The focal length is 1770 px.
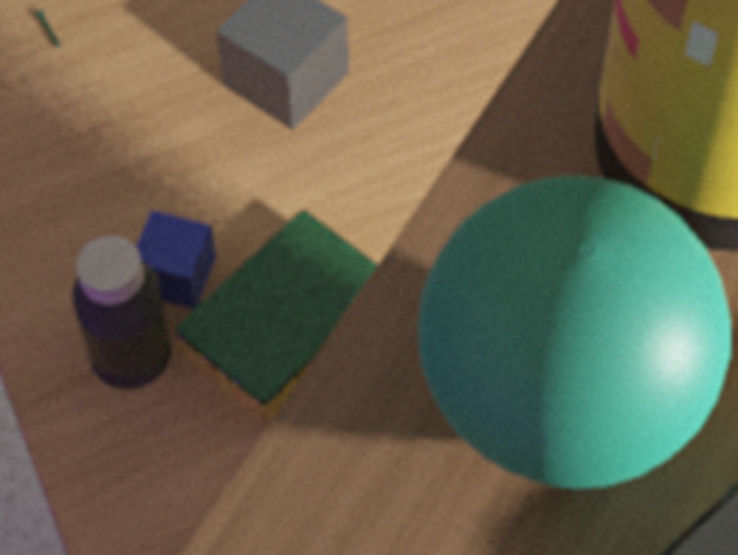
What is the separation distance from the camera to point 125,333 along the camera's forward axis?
0.858m

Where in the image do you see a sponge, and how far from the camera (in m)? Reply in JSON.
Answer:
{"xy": [274, 314], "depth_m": 0.900}

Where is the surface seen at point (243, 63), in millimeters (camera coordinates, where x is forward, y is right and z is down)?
(967, -69, -118)

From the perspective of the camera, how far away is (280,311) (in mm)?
901

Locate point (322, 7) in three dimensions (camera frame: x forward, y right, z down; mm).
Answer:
(968, -26, -149)

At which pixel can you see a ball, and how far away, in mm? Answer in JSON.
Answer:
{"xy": [573, 331], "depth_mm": 331}

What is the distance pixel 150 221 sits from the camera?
3.016ft

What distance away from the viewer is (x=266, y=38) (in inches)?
37.69

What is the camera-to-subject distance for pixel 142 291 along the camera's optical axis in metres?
0.851

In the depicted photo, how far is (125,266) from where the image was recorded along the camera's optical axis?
0.839m

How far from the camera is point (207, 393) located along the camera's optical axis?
907 millimetres

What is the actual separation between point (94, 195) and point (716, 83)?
0.649 metres

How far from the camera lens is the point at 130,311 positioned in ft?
2.790
